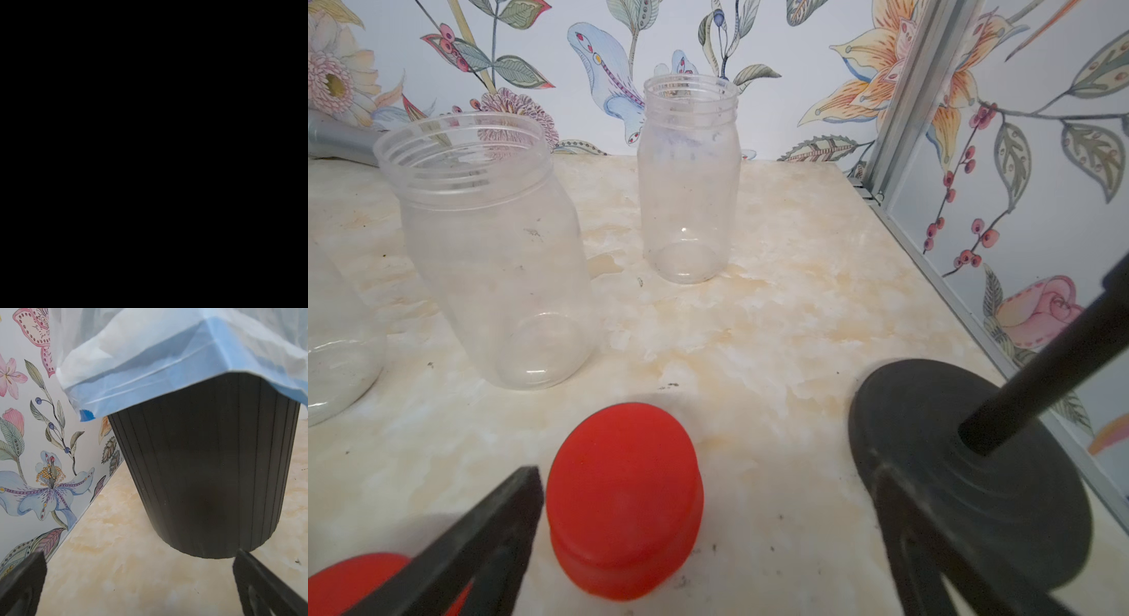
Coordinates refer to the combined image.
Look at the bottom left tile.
Tell me the sideways offset of the black bin @ x=206, y=475 relative to the end effector. Give it in cm.
Answer: 5.5 cm to the right
How far does the arm still need to advance before the fingertips are even with the black bin @ x=206, y=475, in cm?
Answer: 7.8 cm
